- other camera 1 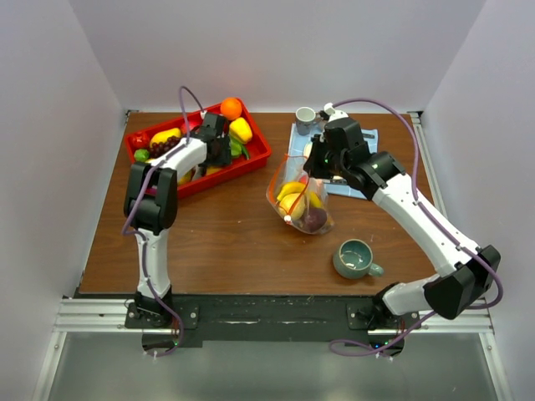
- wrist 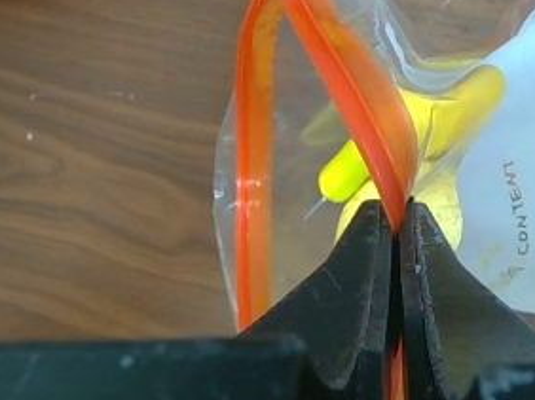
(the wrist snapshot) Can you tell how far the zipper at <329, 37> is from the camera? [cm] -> 14.1 cm, roughly.
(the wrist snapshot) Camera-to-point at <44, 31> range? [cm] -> I'd estimate 51.3 cm.
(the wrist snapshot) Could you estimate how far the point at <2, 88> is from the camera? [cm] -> 53.4 cm from the camera.
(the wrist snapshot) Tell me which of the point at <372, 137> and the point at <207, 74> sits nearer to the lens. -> The point at <372, 137>, it seems.
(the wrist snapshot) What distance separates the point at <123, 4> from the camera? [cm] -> Approximately 48.1 cm.
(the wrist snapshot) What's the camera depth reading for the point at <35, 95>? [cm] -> Depth: 52.2 cm.
